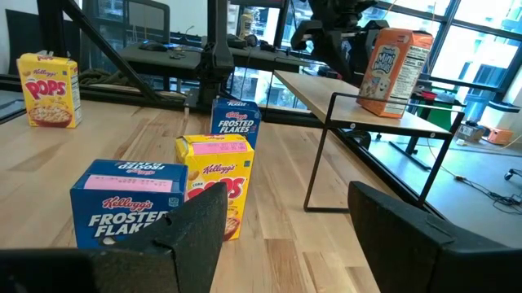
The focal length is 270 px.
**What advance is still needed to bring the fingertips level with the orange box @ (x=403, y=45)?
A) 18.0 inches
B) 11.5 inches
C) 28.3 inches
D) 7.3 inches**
B)

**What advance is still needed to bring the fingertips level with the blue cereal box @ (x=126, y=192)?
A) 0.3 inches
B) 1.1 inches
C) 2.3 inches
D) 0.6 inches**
C)

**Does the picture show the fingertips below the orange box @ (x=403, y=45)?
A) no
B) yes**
B)

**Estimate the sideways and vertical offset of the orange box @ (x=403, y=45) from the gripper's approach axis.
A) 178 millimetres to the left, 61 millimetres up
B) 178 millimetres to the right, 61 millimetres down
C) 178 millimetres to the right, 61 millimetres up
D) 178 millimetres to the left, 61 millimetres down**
C)

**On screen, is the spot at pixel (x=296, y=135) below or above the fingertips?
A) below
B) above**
B)

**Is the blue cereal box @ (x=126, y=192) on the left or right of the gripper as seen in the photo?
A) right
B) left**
B)

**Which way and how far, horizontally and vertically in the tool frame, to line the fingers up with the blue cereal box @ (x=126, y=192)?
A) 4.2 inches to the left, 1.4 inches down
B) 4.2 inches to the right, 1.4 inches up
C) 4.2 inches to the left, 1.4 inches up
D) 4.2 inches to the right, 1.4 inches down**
A)

